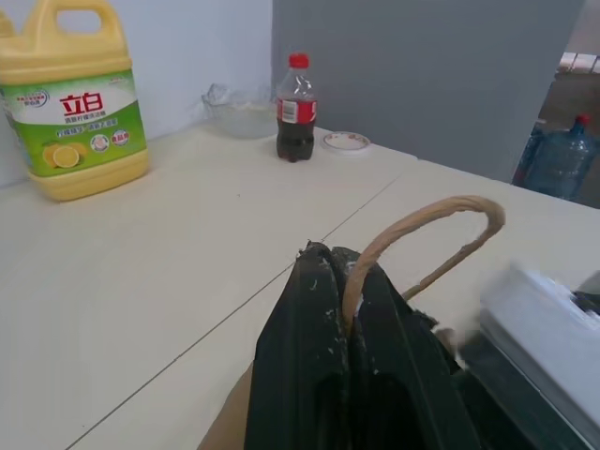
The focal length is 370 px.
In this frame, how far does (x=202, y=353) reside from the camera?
28.6 cm

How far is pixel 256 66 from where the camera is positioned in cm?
77.6

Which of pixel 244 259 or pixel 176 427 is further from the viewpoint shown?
pixel 244 259

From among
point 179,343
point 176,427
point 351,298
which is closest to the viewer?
point 351,298

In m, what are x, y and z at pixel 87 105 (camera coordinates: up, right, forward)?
(0.140, -0.244, 0.421)

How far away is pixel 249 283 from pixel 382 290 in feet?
0.97

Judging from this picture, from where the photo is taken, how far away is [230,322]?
12.31 inches

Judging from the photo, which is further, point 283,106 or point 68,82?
point 283,106

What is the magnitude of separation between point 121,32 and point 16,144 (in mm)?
205

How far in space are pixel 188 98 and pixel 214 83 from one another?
6.5 cm

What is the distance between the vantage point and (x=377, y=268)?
7.5cm

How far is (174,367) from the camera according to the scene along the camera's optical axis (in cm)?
27.5

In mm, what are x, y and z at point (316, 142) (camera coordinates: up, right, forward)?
(152, 30, 663)

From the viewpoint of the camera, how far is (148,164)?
529 mm

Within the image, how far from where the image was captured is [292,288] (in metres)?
0.07

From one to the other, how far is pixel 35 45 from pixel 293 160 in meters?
0.35

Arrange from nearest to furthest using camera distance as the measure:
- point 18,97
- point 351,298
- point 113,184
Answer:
point 351,298 → point 18,97 → point 113,184

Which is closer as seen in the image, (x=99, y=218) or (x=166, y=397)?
(x=166, y=397)

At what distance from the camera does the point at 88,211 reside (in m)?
0.45

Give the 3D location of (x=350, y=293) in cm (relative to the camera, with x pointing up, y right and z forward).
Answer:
(-1.2, 0.9, 6.7)

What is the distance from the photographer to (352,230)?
0.43 meters

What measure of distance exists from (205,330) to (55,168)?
28.5 centimetres

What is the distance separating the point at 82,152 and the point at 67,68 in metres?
0.09
